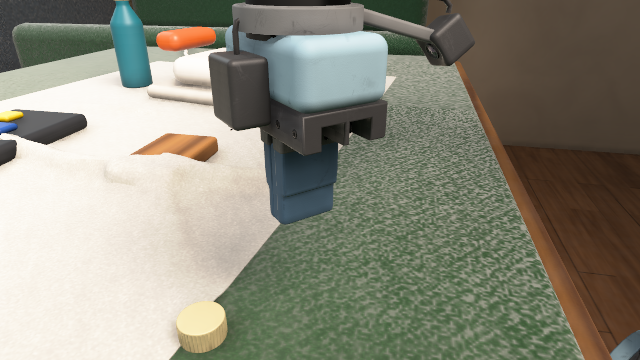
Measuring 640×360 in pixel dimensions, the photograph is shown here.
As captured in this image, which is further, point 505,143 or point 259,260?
point 505,143

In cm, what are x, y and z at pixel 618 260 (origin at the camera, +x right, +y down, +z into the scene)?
(119.3, 32.2, 166.0)

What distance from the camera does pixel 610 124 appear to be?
2.640 meters

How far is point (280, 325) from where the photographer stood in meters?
0.290

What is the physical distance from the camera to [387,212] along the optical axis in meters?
0.433

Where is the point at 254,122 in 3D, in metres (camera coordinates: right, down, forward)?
(-0.034, -0.030, 0.215)

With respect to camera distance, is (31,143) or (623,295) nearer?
(31,143)

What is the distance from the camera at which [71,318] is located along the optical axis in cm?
29.5

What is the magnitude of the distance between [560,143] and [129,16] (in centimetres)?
274.2

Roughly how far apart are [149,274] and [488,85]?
2.747 m

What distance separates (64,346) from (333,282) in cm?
19.0

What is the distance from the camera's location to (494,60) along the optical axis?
2.625 metres

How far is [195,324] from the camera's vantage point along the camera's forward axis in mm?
270

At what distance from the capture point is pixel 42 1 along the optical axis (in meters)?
2.121

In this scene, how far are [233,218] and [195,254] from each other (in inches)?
2.57

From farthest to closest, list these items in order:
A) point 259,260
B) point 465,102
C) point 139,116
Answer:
point 465,102
point 139,116
point 259,260

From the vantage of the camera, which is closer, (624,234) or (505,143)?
(624,234)

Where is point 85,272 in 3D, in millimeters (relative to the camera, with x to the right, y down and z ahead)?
(-193, 76, 342)

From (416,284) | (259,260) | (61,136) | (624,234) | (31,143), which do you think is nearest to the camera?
(416,284)

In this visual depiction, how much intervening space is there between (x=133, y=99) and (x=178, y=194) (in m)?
0.482

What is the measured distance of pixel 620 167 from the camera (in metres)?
2.492

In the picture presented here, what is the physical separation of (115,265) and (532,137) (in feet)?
9.587

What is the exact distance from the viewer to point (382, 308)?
0.305 m
